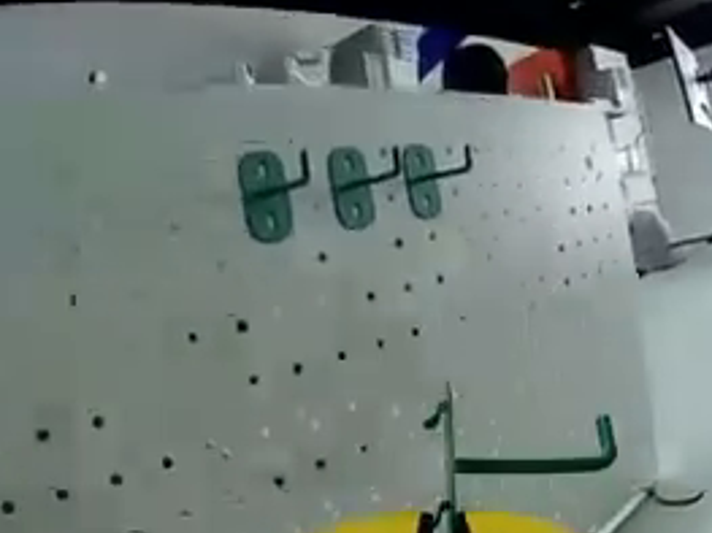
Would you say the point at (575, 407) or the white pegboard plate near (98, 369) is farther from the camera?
the point at (575, 407)

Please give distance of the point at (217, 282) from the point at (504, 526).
approx. 18.9 centimetres

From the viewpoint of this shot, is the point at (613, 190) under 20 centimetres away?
no

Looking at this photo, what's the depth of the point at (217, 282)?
approx. 25.7 centimetres

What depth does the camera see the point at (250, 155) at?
approx. 27.0 centimetres

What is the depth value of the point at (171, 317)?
approx. 24.3 centimetres

